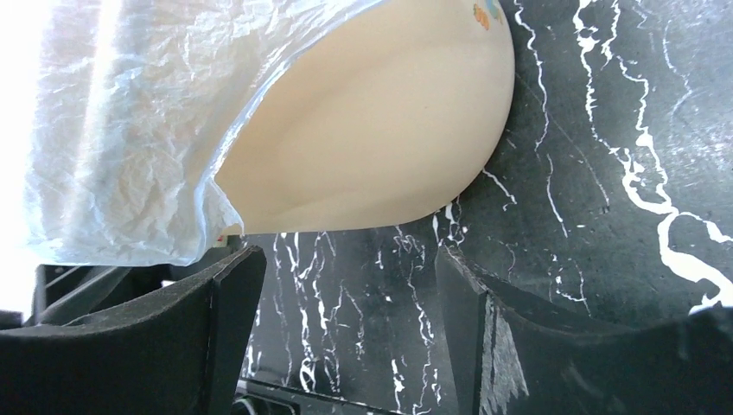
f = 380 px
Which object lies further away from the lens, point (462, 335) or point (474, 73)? Probably point (474, 73).
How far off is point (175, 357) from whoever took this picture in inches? About 3.2 inches.
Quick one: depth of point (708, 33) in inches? That's 7.4 inches.
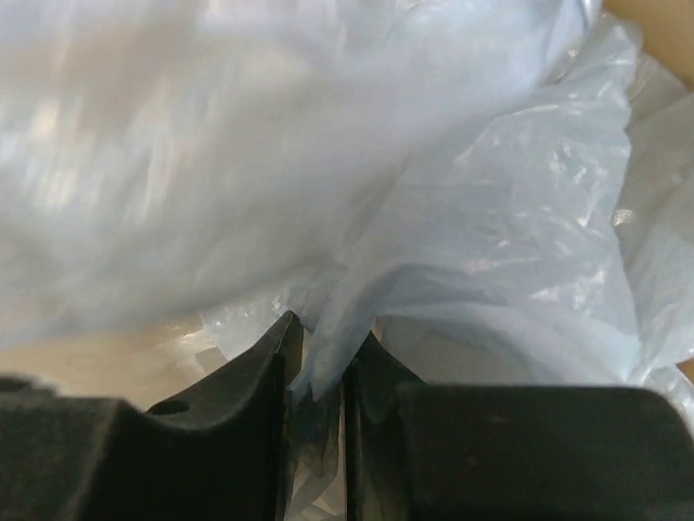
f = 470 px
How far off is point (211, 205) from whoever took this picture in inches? About 5.8 inches.
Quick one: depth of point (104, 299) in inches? That's 6.0 inches.
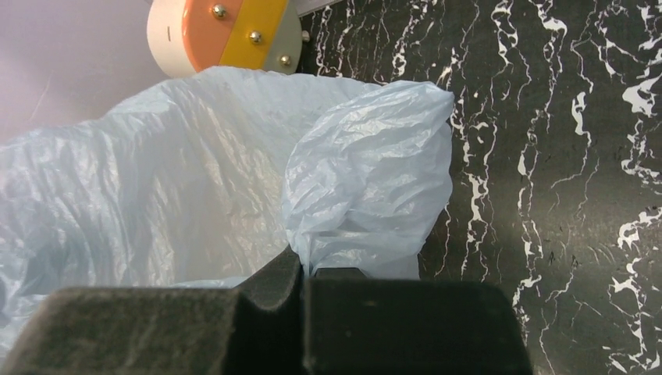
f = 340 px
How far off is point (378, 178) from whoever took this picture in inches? About 4.8 inches.
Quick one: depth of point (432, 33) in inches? That's 21.1 inches.
